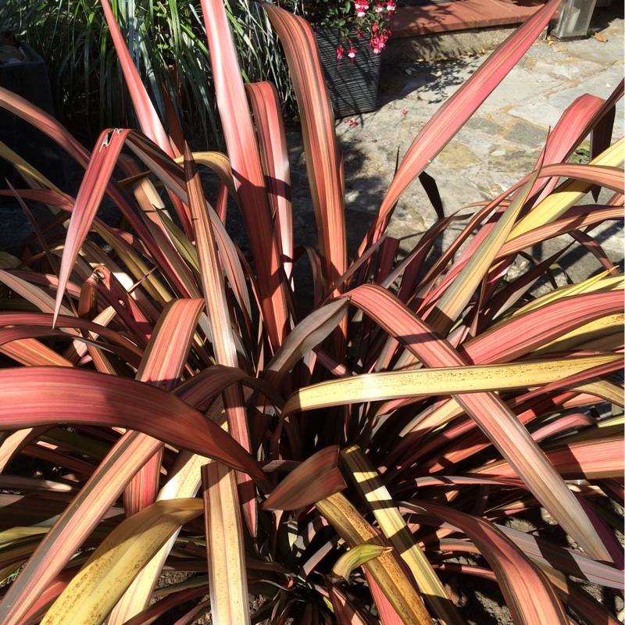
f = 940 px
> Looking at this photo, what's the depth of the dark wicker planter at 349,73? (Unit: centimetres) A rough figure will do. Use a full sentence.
In camera coordinates, the dark wicker planter at 349,73 has a depth of 366 cm.
